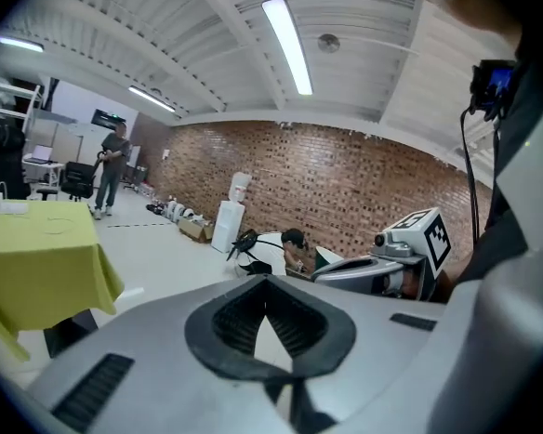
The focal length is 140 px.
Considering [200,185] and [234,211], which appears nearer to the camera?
[234,211]

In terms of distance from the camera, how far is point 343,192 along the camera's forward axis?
1861 millimetres

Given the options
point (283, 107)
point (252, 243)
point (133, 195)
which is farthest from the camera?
point (133, 195)

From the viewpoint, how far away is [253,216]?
2.348 metres

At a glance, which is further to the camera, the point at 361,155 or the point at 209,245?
the point at 209,245

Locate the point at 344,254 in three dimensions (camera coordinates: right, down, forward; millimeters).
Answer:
(1038, 538, 1867)

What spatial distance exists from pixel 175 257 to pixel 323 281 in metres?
2.037

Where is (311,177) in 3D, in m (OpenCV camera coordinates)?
(0.596, -0.580, 2.012)

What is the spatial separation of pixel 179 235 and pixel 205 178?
1.285 m

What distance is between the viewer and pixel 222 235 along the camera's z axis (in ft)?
7.148

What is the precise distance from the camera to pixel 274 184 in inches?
86.91

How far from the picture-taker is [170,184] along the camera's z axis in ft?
10.454

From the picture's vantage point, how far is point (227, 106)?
8.454 feet

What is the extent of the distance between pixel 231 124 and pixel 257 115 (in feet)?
1.933

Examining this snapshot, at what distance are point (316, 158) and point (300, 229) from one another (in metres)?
1.098

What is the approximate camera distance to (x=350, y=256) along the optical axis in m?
1.836

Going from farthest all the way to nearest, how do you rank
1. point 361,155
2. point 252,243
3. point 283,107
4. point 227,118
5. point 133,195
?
point 133,195, point 227,118, point 283,107, point 361,155, point 252,243

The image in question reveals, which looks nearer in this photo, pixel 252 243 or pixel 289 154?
pixel 252 243

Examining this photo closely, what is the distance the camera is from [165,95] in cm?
222.5

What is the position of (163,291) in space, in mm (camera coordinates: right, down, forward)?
(-1030, 742, 1062)

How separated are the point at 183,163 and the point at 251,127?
199.5cm

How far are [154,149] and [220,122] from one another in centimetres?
309.5

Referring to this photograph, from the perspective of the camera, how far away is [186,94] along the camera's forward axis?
88.11 inches
